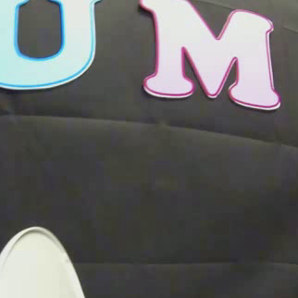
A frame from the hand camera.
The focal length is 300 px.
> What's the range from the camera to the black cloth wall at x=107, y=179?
690 mm
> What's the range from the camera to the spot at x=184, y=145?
723 mm
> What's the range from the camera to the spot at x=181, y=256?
742 mm
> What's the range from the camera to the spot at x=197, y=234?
745 mm
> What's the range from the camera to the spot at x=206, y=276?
763 mm
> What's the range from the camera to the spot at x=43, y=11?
630 mm
